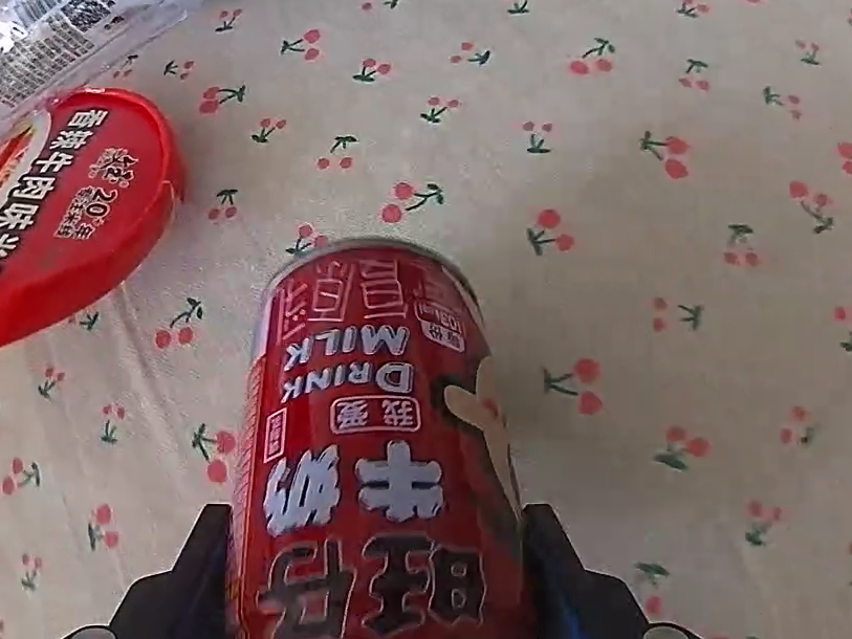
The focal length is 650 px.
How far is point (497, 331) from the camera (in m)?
0.163
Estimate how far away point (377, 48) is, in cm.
20.2
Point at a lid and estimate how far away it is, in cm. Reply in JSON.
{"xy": [82, 193], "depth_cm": 18.2}
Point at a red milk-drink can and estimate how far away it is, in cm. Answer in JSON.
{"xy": [378, 609], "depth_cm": 7.7}
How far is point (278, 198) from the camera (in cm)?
19.2
